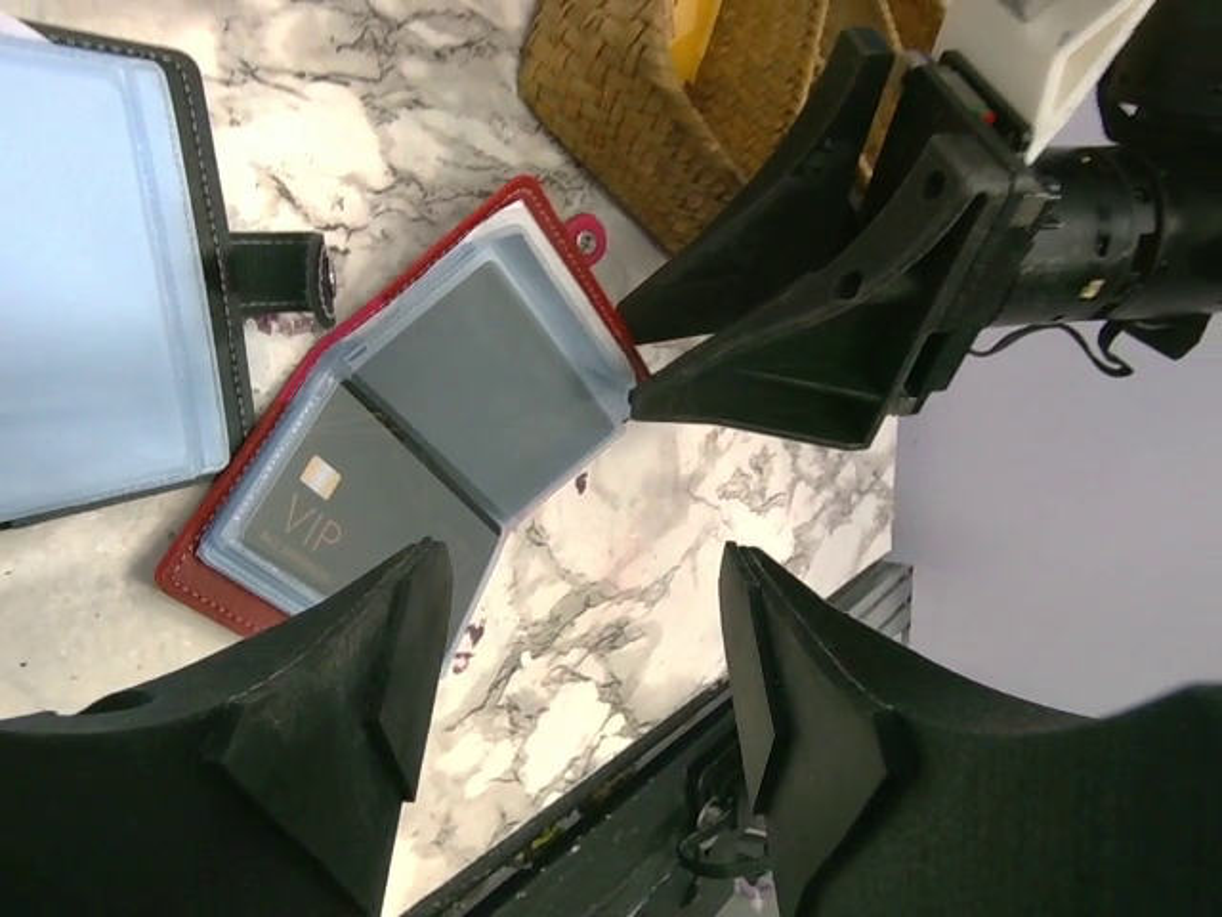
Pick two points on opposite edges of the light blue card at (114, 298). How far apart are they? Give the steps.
True size: about 9.7 cm
Endpoints: (114, 56), (114, 497)
Size in pixels = 497 - 56 = 441 px
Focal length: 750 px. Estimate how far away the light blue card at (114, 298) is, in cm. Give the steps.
Depth = focal length * true size / size in pixels = 750 * 9.7 / 441 = 16.5 cm
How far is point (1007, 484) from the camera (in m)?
0.663
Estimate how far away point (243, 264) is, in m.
0.192
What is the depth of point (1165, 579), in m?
0.604
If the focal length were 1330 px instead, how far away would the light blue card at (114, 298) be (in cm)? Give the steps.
Depth = focal length * true size / size in pixels = 1330 * 9.7 / 441 = 29.3 cm
